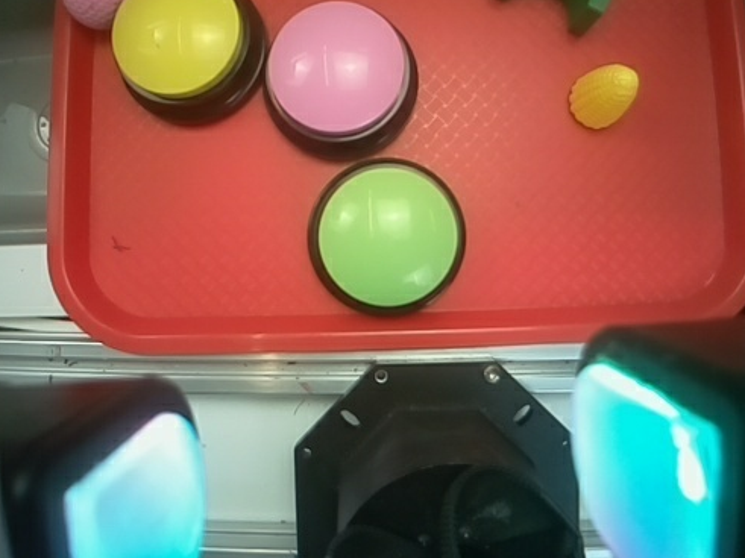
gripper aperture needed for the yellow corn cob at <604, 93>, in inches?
1.6 inches

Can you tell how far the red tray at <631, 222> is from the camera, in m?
0.307 metres

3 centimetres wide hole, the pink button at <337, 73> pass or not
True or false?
false

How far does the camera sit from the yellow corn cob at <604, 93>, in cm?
28.9 centimetres

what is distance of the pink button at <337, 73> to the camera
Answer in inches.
11.0 inches

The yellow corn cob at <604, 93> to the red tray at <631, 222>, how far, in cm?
8.1 centimetres

